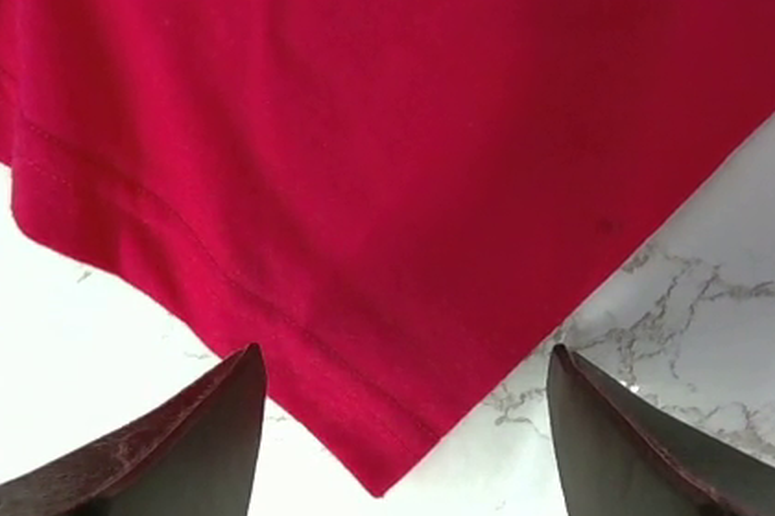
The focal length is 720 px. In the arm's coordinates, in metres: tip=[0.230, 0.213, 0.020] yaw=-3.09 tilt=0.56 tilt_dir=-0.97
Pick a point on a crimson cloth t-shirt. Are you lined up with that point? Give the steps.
Crimson cloth t-shirt: at (362, 91)
Where the gripper would land: (419, 346)
Error right in the picture: about -0.010 m
Error up in the picture: about 0.055 m
Picture right, in the arm's axes = (cos(yaw), sin(yaw)) = (cos(-3.09), sin(-3.09)) = (-0.999, -0.052)
Picture up, in the arm's axes = (-sin(yaw), cos(yaw)) = (0.052, -0.999)
Move = error right * picture right + error up * picture up = -0.010 * (-0.999, -0.052) + 0.055 * (0.052, -0.999) = (0.013, -0.054) m
Goal = tip + move = (0.230, 0.213) + (0.013, -0.054) = (0.243, 0.159) m
Distance to move = sqrt(0.013^2 + (-0.054)^2) = 0.056 m
Lined up (within 0.02 m)? 0.056 >= 0.02, so no
